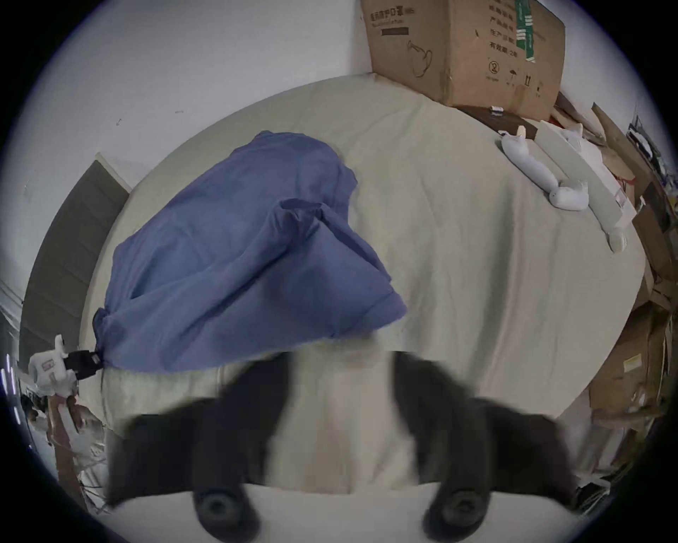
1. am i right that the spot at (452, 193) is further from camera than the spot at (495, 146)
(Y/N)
N
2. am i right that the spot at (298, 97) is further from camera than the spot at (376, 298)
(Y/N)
Y
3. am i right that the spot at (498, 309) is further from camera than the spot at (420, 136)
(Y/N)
N
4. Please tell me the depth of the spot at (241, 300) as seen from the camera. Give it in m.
0.213
